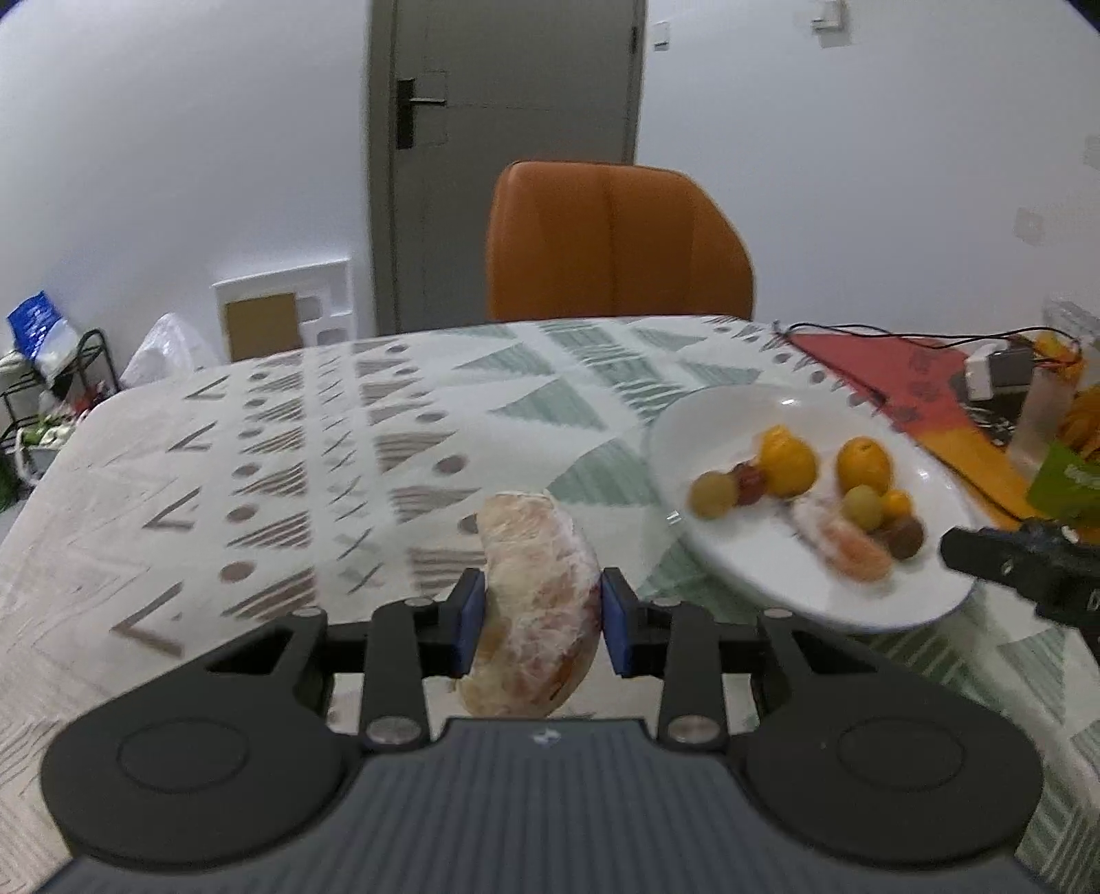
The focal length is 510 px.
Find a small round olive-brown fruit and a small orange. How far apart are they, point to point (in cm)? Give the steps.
Small round olive-brown fruit: pixel (712, 494), depth ≈ 25.5 cm
Small orange: pixel (861, 461), depth ≈ 26.7 cm
Gap across the image ≈ 10.6 cm
Depth gap = 26.7 - 25.5 = 1.2 cm
Straight-line distance = sqrt(gap across the image^2 + depth gap^2) = sqrt(10.6^2 + 1.2^2) = 10.7 cm
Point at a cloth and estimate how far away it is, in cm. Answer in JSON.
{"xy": [207, 504], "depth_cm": 25.0}
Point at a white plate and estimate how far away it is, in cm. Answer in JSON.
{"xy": [712, 430], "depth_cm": 30.3}
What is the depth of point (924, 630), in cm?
20.4
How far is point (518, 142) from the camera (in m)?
1.384
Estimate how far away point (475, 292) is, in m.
1.626
